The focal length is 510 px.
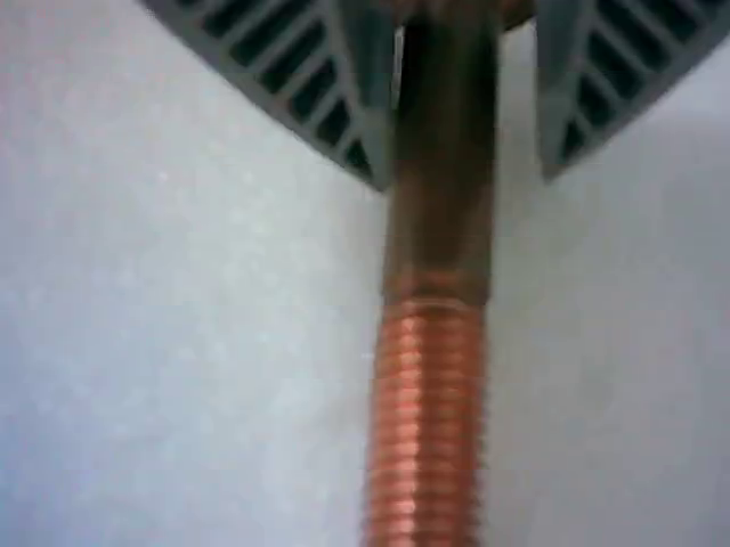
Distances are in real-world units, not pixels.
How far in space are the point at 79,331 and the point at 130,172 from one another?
2.01 inches

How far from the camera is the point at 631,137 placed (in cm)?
11.9

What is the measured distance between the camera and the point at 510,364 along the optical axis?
0.487 ft

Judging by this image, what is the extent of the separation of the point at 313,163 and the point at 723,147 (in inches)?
3.76

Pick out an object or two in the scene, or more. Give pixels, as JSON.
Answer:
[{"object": "copper bolt", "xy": [439, 343]}]

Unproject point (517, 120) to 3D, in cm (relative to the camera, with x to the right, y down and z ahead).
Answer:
(3.4, -3.5, 11.7)

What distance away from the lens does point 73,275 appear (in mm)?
136

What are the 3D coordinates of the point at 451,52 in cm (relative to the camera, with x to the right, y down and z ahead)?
(1.4, -3.6, 8.4)

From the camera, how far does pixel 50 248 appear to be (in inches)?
5.22

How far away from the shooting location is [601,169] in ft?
0.401

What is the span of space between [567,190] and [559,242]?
0.014m

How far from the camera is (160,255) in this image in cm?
13.4

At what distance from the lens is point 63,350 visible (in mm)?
147

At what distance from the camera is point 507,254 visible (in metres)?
0.133

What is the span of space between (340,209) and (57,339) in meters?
0.089
